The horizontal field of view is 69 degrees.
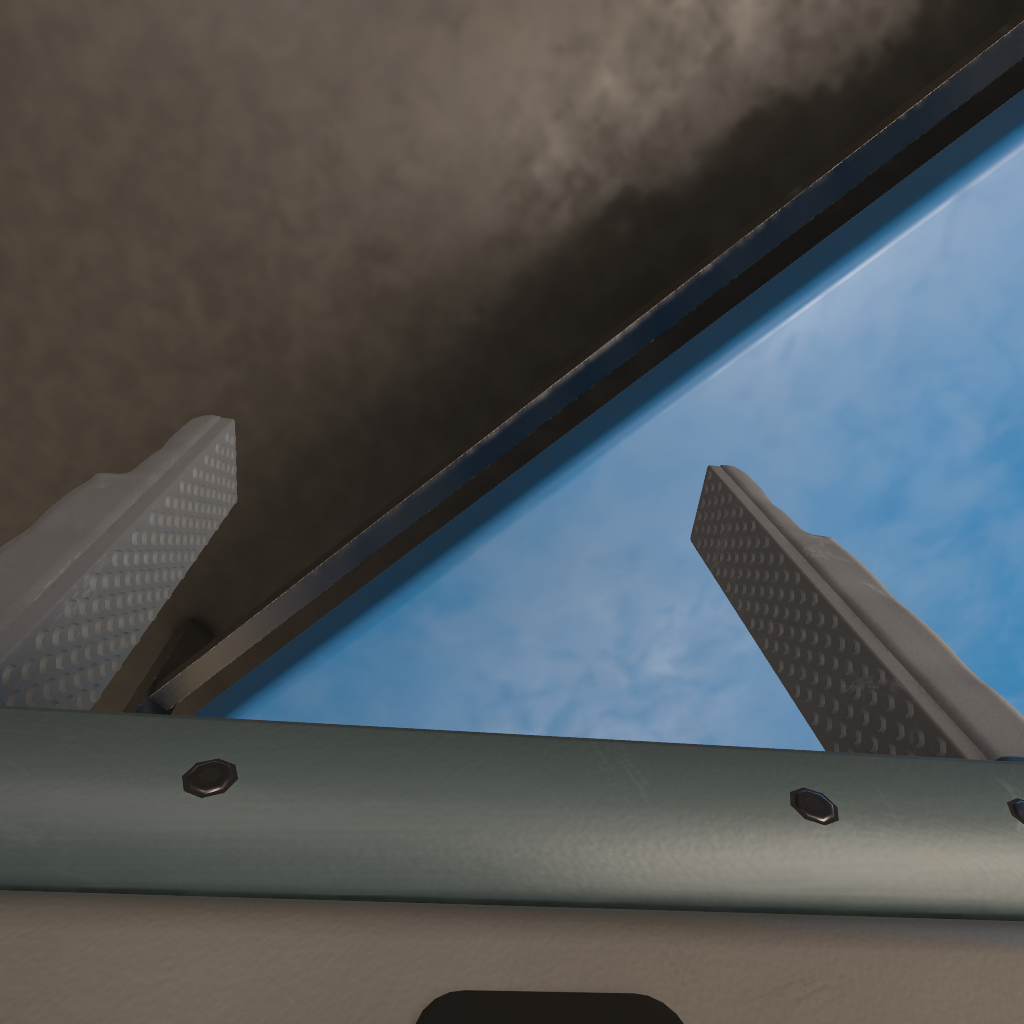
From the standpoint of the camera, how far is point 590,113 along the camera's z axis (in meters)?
1.02

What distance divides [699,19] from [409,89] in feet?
1.29

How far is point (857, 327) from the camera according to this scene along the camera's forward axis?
397 millimetres

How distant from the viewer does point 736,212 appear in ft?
3.54

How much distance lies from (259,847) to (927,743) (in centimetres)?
9.6

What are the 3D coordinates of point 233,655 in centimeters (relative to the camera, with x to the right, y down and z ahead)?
(-40.4, 20.8, 107.8)

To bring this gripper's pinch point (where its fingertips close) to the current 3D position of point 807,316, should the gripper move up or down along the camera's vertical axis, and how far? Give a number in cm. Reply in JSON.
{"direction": "up", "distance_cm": 9.5}

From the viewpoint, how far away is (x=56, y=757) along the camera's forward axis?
6.8 cm

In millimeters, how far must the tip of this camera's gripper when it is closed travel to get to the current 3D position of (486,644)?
271

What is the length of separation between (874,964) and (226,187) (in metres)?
1.16

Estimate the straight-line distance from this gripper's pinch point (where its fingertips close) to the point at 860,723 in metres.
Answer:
0.12

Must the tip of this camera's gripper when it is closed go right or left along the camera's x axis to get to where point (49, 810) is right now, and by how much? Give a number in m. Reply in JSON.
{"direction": "left", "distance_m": 0.029}

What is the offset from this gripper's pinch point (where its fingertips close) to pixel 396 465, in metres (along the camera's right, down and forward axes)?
(-0.176, -0.067, 0.995)

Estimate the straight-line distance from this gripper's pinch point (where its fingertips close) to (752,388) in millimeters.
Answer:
252

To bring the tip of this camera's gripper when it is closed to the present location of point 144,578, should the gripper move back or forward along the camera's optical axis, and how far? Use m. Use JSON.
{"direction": "back", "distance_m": 0.067}

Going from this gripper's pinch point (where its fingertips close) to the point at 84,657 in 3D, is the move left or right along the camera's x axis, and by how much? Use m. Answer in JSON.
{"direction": "left", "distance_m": 0.059}

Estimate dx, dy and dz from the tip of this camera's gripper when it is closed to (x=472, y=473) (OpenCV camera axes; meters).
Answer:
(-0.042, -0.043, 0.780)

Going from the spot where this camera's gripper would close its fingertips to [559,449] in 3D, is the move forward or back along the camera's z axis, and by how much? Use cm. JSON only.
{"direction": "forward", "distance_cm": 23.8}

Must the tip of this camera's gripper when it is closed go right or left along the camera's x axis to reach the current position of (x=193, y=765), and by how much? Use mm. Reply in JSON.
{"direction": "left", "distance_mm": 19}

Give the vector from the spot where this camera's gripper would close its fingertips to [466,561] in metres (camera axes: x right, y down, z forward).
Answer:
(-0.016, 0.038, 0.231)
